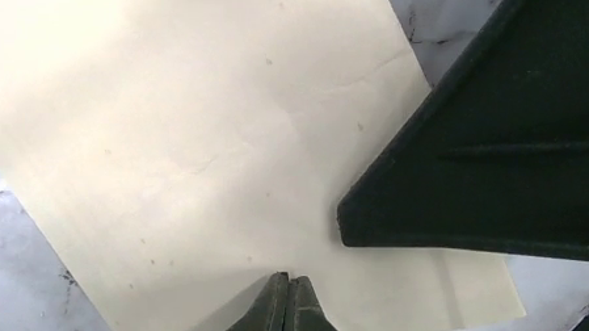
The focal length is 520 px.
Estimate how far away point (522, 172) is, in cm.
11.4
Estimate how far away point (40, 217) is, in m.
0.131
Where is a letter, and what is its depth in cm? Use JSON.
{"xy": [192, 126], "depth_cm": 14.0}
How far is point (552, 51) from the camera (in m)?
0.103
